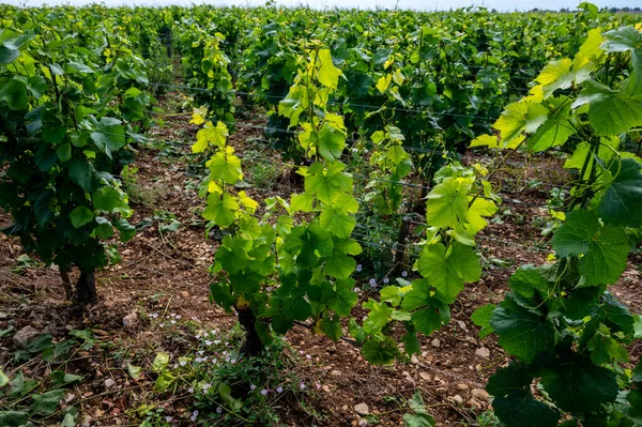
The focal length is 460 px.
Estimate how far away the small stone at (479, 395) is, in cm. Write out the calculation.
Edge pixels: (471, 390), (489, 397)
Physical size ≈ 10.4 cm
Size in pixels = √((489 − 471)² + (397 − 390)²) = 19 px
Depth = focal length × physical size / size in pixels = 460 × 10.4 / 19 = 251.8 cm
